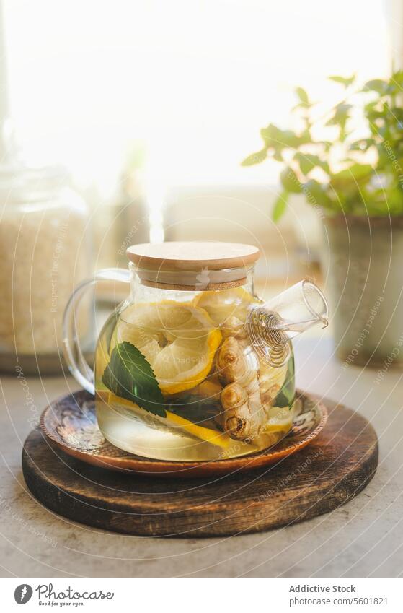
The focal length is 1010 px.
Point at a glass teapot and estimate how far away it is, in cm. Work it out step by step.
Position in the image: (193, 352)
Edges: (89, 391), (325, 305)
Span in the image = √((325 − 89)² + (391 − 305)²) = 251 px
True span ≈ 16.4 cm
Distance from the camera = focal length × true span / span in the image = 1010 × 16.4 / 251 = 66.0 cm
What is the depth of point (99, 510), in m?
0.632
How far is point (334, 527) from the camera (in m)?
0.639
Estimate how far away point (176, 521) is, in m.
0.622
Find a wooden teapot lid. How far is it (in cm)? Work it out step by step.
Position in the image: (192, 264)
Edges: (129, 258), (253, 263)
Span in the image = √((253 − 129)² + (263 − 258)²) = 124 px
True span ≈ 8.0 cm
Distance from the camera = focal length × true span / span in the image = 1010 × 8.0 / 124 = 65.2 cm
